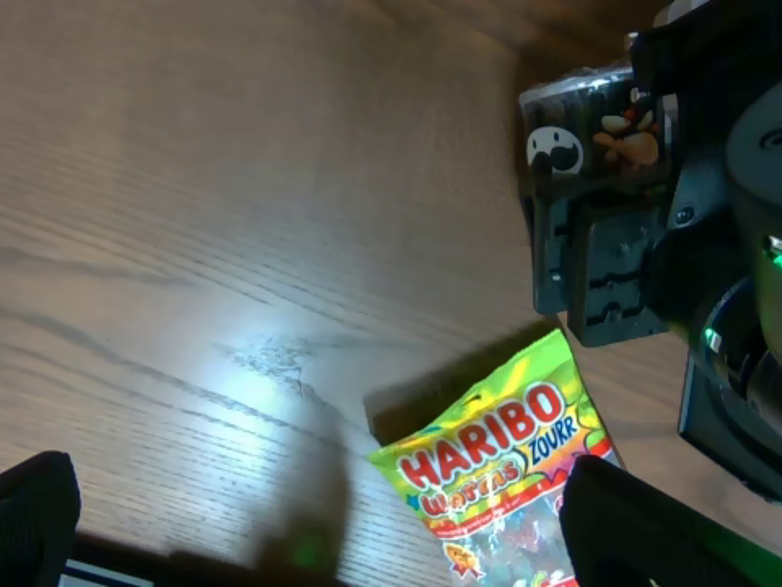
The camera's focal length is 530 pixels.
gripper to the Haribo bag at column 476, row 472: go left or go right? Right.
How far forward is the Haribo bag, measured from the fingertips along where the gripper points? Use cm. Approx. 17.3 cm.
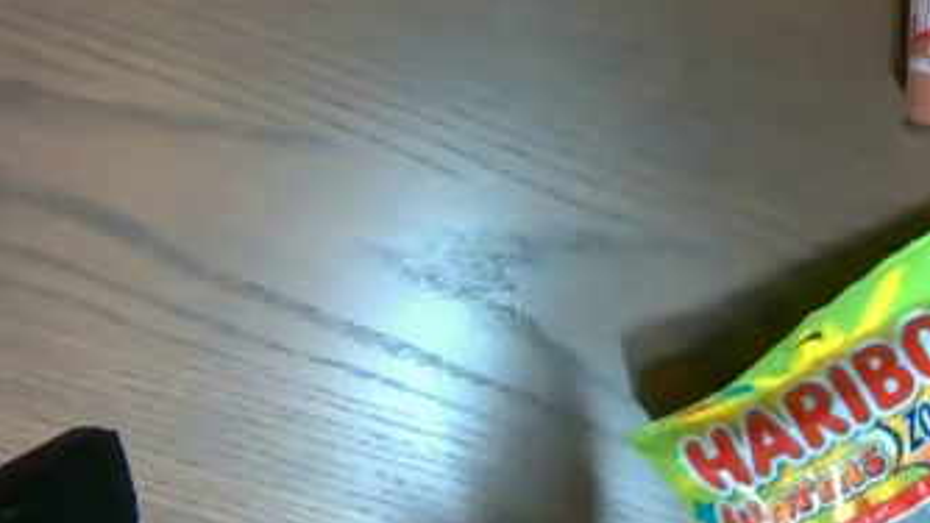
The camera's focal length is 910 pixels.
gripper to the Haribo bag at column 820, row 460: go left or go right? Right.
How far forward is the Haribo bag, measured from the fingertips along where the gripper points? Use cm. Approx. 17.3 cm.
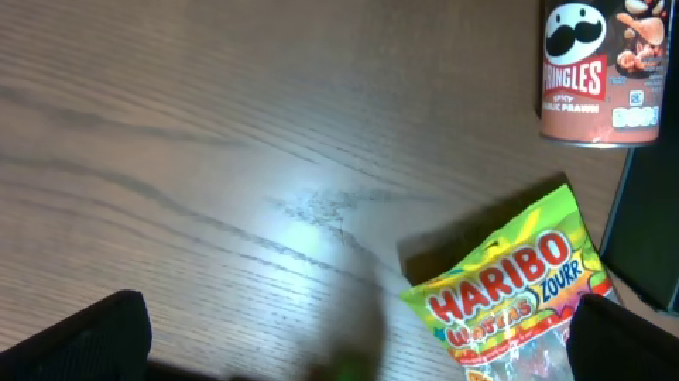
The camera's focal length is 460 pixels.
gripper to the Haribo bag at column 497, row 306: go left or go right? Right.
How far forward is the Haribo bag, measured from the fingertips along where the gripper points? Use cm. Approx. 17.4 cm.
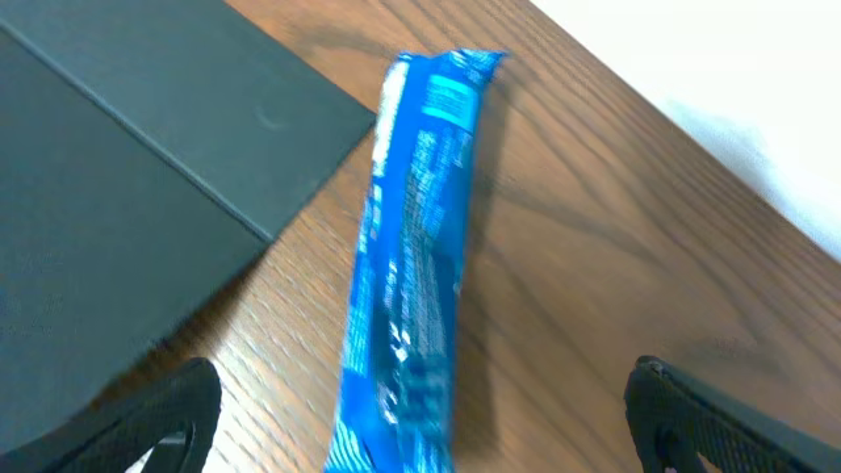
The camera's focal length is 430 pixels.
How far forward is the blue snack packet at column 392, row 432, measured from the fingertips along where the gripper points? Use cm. Approx. 3.6 cm.
